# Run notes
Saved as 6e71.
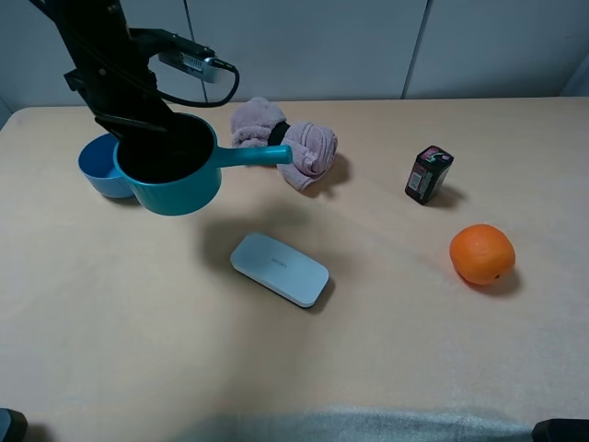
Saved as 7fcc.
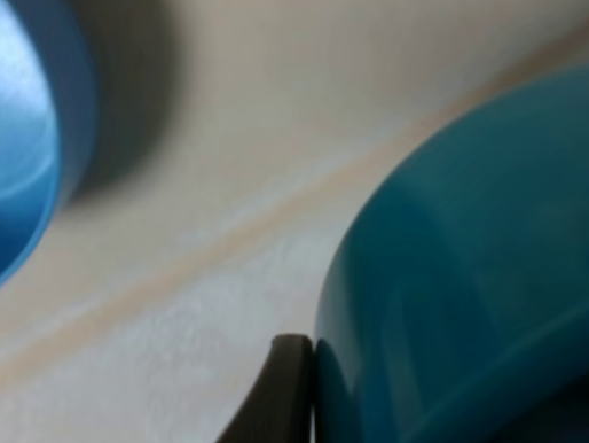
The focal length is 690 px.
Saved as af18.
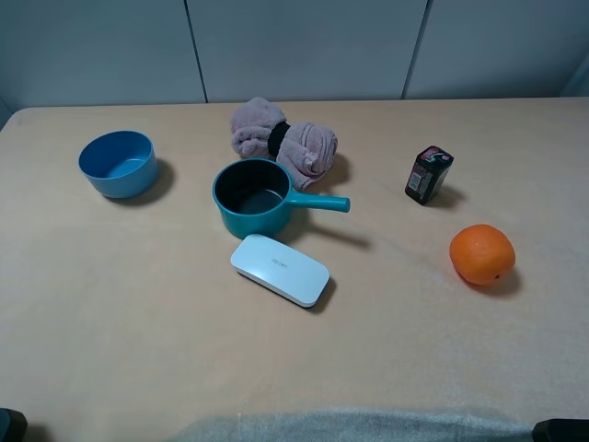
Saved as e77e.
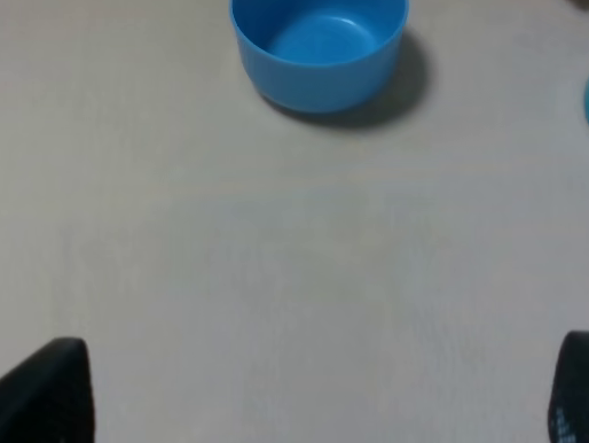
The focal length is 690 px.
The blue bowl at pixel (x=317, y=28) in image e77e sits 0.495m from the camera.
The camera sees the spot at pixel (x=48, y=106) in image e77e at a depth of 0.484m.
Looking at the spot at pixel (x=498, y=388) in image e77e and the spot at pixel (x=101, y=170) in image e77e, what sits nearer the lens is the spot at pixel (x=498, y=388) in image e77e.
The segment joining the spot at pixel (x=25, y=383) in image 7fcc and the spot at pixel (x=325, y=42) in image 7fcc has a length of 0.172m.
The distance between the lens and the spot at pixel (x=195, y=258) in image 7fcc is 0.256m.
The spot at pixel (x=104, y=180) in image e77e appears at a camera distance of 0.446m.
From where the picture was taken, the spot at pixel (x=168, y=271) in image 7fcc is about 0.258m away.
